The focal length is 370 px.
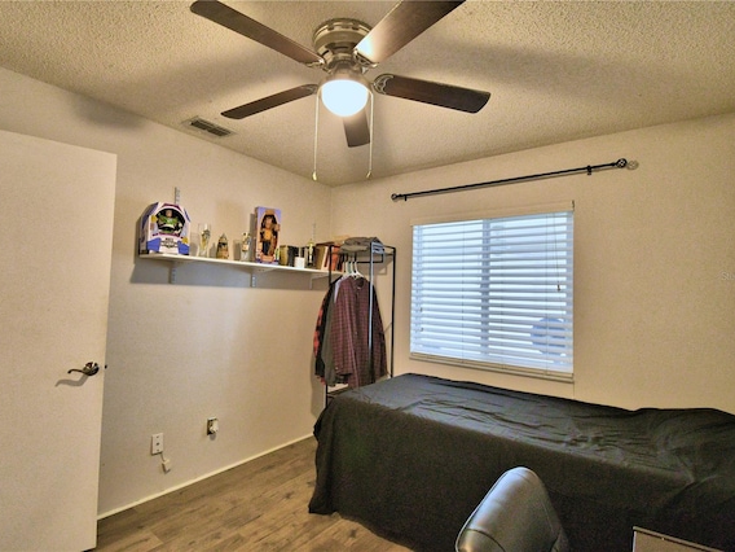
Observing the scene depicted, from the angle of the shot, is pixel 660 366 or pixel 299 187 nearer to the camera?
pixel 660 366

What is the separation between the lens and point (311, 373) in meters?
3.55

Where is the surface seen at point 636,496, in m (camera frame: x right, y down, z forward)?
(1.04, 0.85, 1.49)

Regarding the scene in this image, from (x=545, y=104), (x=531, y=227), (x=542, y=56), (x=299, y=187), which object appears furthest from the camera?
(x=299, y=187)

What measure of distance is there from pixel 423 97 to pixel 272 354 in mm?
2395

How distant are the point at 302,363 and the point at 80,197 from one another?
86.2 inches

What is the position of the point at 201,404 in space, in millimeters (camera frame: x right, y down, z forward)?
(-1213, 936, 2661)

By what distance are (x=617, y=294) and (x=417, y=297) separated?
4.67 feet

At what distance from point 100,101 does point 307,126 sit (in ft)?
4.01

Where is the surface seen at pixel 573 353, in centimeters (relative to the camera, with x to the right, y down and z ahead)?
(137, 51, 254)

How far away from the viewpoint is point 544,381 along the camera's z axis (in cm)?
262

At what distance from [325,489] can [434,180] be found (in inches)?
96.7

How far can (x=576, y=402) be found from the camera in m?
2.42

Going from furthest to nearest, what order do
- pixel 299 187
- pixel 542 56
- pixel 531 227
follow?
1. pixel 299 187
2. pixel 531 227
3. pixel 542 56

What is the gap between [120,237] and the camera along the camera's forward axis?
2.24m

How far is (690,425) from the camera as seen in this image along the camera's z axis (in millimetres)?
1907

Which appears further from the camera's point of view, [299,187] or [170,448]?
[299,187]

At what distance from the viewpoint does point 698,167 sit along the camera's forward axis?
2.23 metres

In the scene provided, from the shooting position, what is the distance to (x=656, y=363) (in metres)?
2.29

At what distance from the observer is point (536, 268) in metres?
2.69

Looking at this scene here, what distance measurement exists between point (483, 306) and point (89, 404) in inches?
101

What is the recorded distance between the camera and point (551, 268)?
104 inches

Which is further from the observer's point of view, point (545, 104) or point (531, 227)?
point (531, 227)
